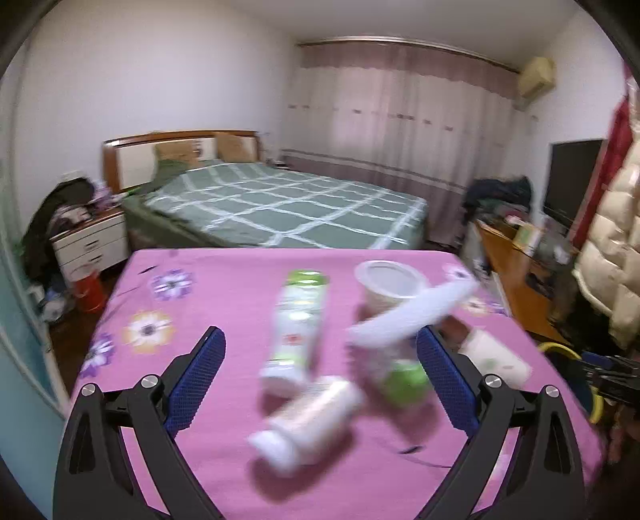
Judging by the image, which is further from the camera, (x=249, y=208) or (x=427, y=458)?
(x=249, y=208)

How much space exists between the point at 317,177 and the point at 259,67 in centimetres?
174.0

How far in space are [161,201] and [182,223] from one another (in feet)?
1.47

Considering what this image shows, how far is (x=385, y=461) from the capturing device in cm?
14.7

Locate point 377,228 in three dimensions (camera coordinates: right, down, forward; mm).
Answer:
(288, -167, 1153)

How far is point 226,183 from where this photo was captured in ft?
6.10

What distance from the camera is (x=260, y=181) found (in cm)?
199.8

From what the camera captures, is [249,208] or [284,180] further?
[284,180]

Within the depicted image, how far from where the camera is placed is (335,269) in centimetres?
39.4

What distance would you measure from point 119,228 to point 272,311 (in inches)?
67.19

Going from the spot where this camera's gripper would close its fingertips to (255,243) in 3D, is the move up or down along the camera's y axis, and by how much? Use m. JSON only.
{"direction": "up", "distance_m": 0.108}

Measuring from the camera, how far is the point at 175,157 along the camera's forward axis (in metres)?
1.71

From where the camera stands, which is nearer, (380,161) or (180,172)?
(180,172)

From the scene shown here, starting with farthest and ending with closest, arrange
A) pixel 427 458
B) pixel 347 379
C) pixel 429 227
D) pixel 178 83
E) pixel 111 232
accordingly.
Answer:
1. pixel 429 227
2. pixel 178 83
3. pixel 111 232
4. pixel 347 379
5. pixel 427 458

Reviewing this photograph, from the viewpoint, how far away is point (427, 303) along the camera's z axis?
0.24 metres

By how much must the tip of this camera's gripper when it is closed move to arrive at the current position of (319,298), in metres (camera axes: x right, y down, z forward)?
(0.002, 0.002, 0.127)

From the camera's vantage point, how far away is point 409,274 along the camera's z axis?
0.33m

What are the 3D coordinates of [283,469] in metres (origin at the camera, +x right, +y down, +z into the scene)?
(-0.022, 0.134, 0.118)

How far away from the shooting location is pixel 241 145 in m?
2.39

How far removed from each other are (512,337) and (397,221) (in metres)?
1.08

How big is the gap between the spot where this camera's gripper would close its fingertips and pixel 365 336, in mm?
98

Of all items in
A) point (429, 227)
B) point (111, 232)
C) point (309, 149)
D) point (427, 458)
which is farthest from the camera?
point (309, 149)

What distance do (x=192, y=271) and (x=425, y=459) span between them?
0.37m

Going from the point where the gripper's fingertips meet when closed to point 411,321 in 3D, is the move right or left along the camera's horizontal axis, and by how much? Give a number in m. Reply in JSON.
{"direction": "right", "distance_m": 0.087}

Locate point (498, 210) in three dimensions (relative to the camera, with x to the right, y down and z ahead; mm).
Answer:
(1589, -467, 1702)

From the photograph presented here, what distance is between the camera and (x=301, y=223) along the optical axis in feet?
3.70

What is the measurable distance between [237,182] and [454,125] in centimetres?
248.9
